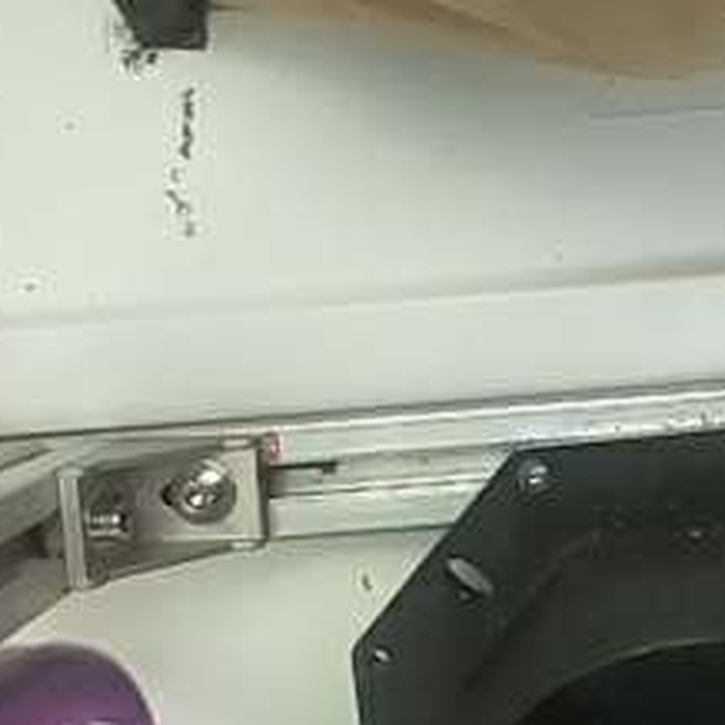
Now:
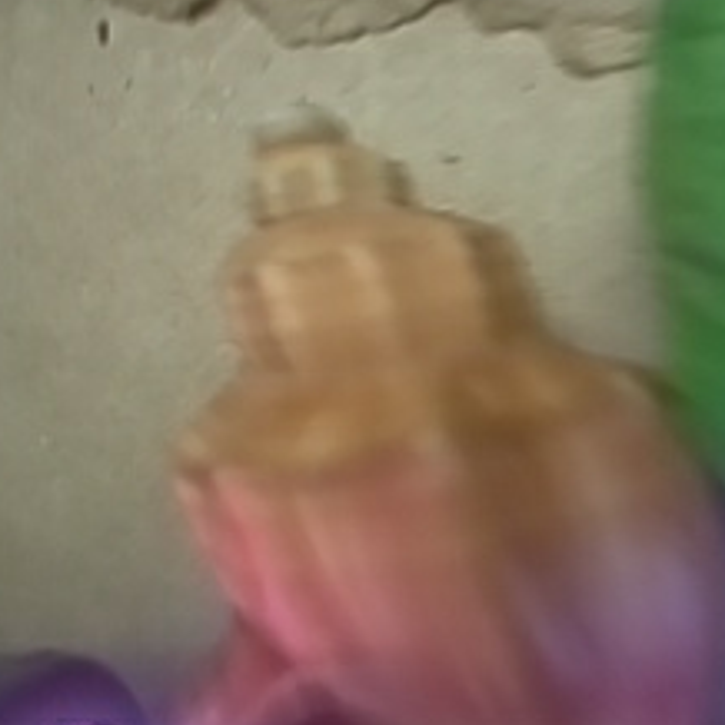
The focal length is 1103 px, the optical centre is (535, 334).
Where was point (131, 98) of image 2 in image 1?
out of view
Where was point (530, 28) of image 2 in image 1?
out of view
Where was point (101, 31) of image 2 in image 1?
out of view
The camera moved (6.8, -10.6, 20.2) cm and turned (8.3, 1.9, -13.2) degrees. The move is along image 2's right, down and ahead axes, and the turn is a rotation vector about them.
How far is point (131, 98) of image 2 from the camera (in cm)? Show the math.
In image 1: out of view, so can't triangulate
Depth by eye ≈ 8.1 cm
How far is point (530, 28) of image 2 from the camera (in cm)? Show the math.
In image 1: out of view, so can't triangulate
Depth by eye ≈ 8.2 cm
